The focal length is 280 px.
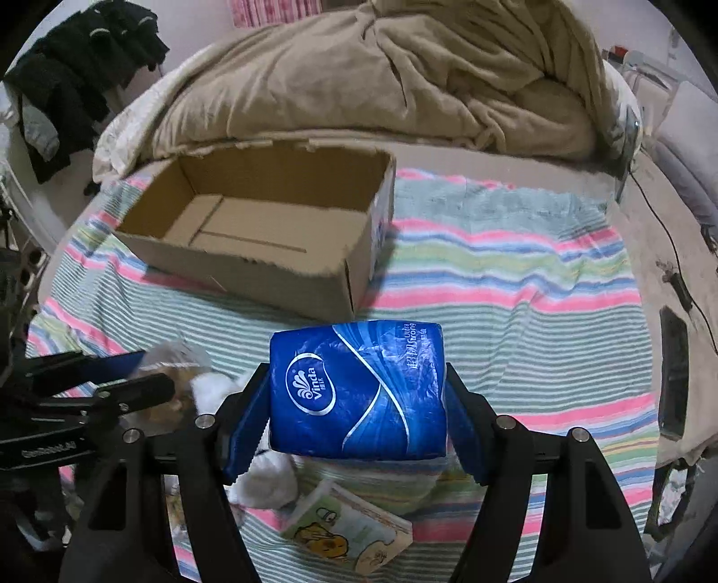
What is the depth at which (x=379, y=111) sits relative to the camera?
14.00 inches

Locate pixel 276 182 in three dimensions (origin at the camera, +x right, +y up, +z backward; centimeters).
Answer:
(-7.5, 10.7, -24.2)

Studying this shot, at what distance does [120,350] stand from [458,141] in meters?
0.54

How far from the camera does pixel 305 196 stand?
9.69 inches

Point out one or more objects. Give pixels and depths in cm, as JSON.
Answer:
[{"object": "cardboard box", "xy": [287, 274], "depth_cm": 14.2}, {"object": "blue tissue pack", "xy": [359, 390], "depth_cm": 9.6}]

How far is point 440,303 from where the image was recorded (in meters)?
0.18

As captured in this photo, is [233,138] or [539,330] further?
[233,138]

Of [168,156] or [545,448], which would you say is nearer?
[545,448]

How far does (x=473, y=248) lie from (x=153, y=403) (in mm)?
270

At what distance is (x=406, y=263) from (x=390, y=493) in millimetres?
161

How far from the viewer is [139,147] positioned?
0.44 metres

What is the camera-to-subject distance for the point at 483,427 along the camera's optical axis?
7.0 centimetres

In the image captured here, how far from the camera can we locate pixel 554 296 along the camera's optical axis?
0.19 meters

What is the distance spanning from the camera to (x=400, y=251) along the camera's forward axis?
217 millimetres

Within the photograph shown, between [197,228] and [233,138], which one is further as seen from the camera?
[233,138]

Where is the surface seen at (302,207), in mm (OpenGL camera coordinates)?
(-51, 84, -256)

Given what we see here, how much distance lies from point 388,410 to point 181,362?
0.428ft

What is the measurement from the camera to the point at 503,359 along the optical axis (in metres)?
0.16
